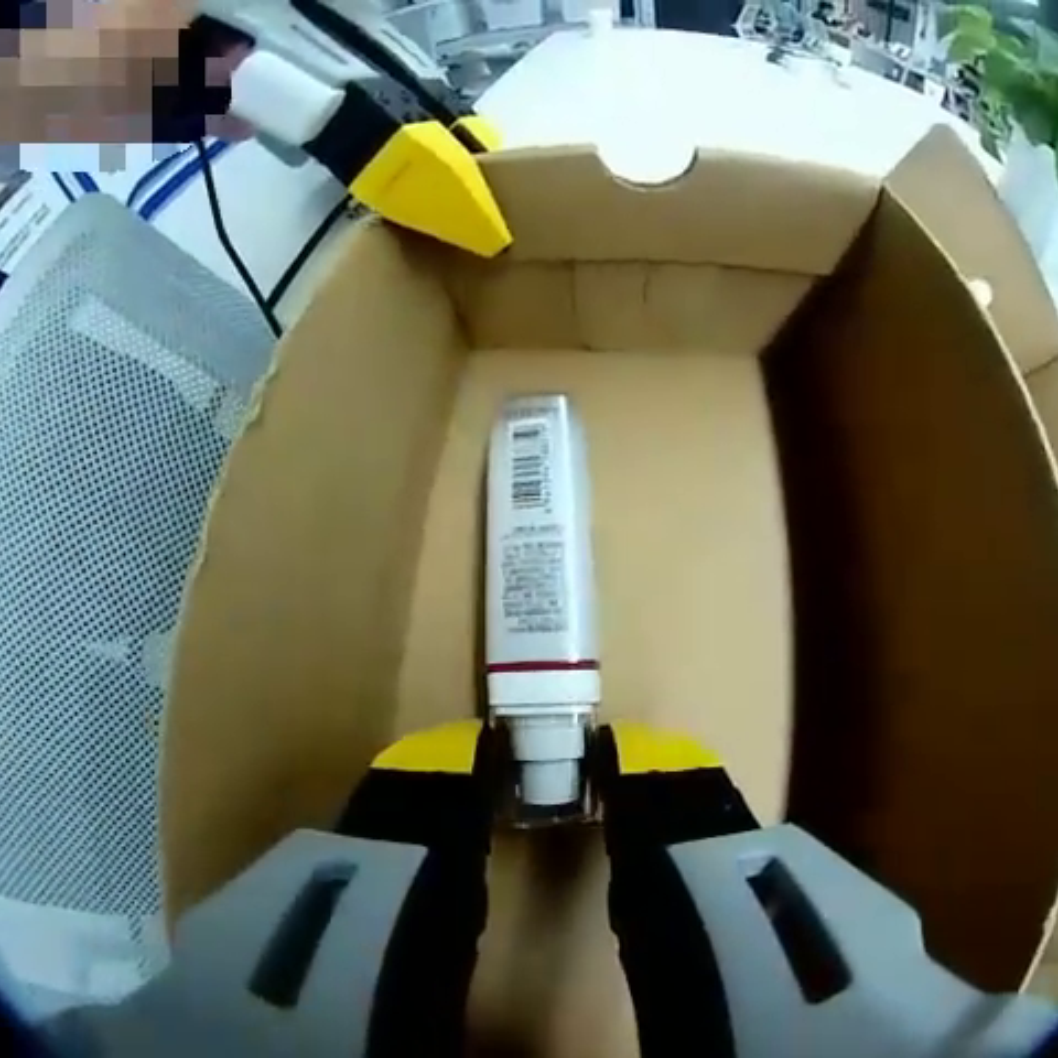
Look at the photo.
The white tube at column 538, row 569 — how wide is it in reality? roughly 0.027 meters
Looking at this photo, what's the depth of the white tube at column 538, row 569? The depth is 0.113 meters.
